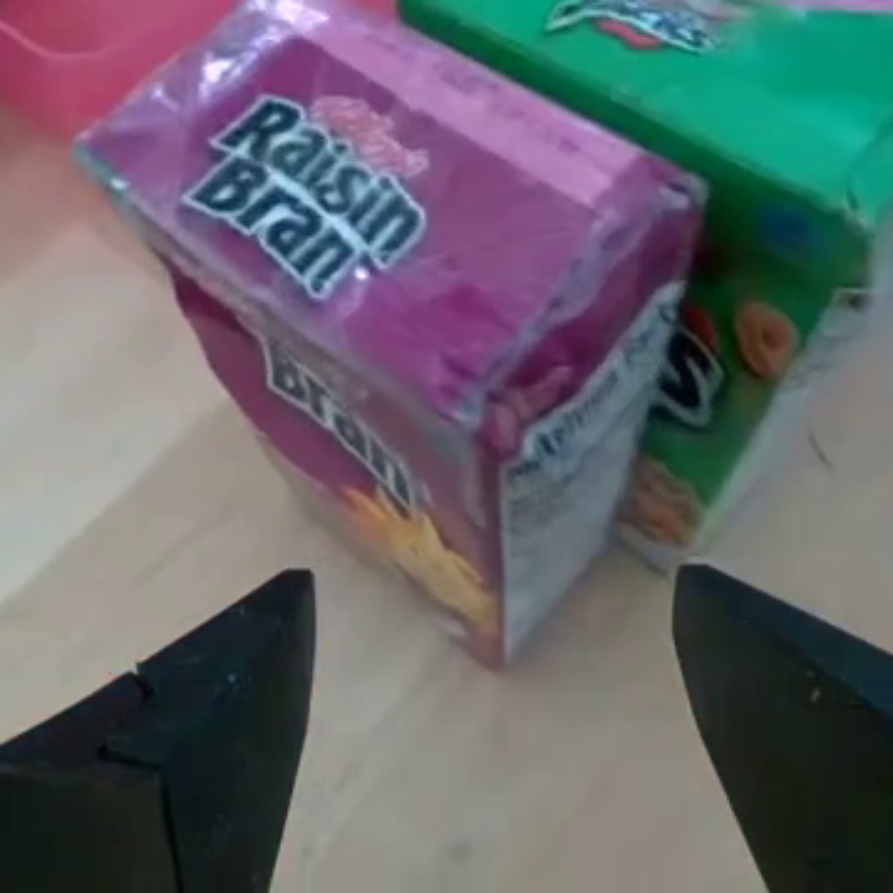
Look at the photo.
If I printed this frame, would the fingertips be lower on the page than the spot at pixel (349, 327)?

Yes.

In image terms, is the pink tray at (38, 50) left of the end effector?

Yes.

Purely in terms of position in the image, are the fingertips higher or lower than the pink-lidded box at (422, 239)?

Lower.

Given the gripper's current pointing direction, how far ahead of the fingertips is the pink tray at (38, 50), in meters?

0.131

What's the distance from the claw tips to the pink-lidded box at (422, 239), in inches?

1.9

